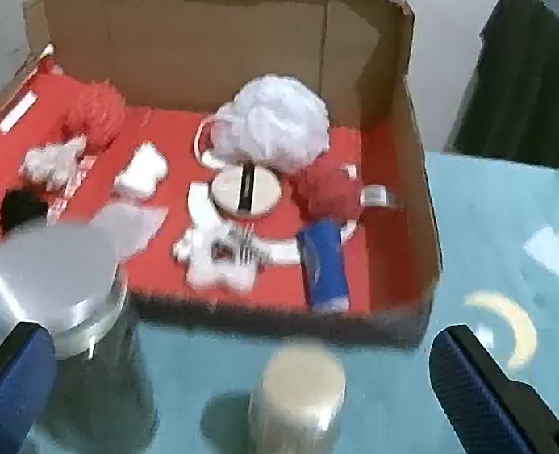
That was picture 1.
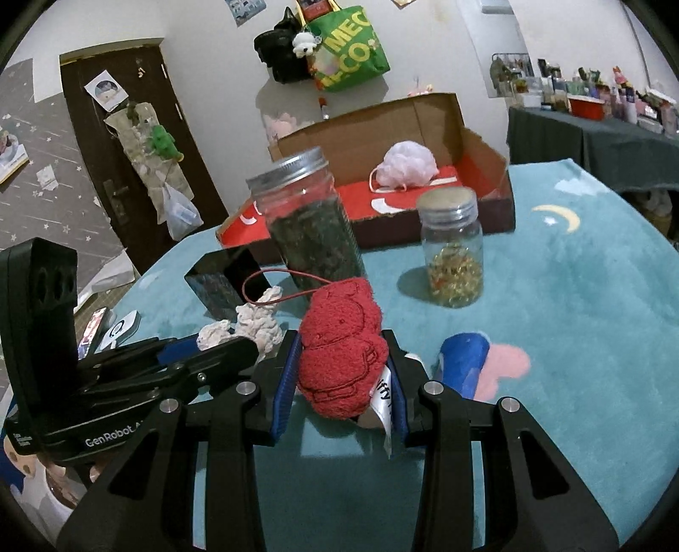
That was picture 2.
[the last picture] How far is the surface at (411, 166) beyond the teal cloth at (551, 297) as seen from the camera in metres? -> The surface at (411, 166) is 0.213 m farther back.
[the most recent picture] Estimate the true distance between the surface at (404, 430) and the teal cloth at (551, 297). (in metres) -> 0.159 m
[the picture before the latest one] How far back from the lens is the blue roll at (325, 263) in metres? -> 0.325 m from the camera.
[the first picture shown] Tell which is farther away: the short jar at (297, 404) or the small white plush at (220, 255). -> The small white plush is deeper.
